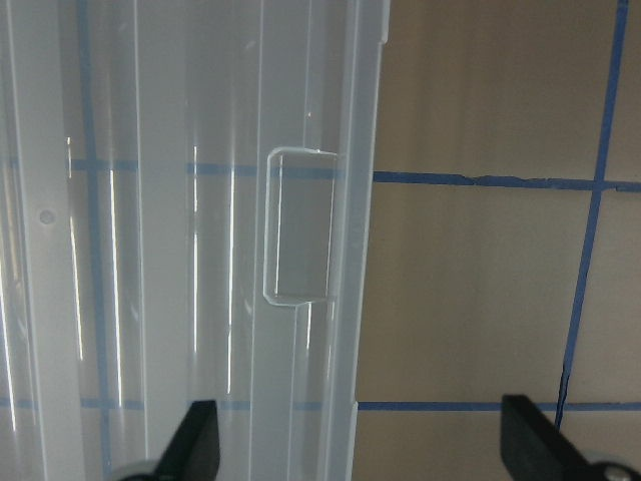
Give me the range from the camera to the spot at <79, 386>.
(A) 0.301 metres
(B) 0.465 metres
=> (B) 0.465 metres
So how far away from us is the spot at <625, 82> in this picture?
(A) 0.734 metres
(B) 0.431 metres
(C) 0.253 metres
(D) 1.251 metres
=> (B) 0.431 metres
Can you tell how far the spot at <35, 406> is from the camera?
(A) 0.233 metres
(B) 0.462 metres
=> (B) 0.462 metres
Would you say the spot at <582, 357> lies more than 0.6 metres from where the camera is?
(A) No
(B) Yes
=> (A) No
